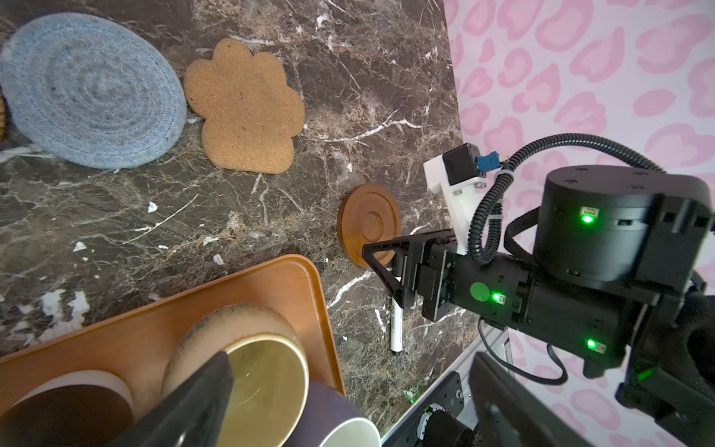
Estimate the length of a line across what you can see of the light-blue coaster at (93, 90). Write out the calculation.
True size ≈ 10.8 cm
Opposite edges: (58, 156), (123, 27)
Size in pixels = √((123 - 58)² + (156 - 27)²) = 144 px
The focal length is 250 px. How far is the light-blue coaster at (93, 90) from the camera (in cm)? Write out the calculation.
Depth = focal length × true size / size in pixels = 250 × 10.8 / 144 = 18.8 cm
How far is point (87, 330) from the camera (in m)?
0.18
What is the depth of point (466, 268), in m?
0.22
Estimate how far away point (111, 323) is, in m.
0.20
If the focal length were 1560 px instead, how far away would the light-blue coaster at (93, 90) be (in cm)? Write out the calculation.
Depth = focal length × true size / size in pixels = 1560 × 10.8 / 144 = 117.0 cm
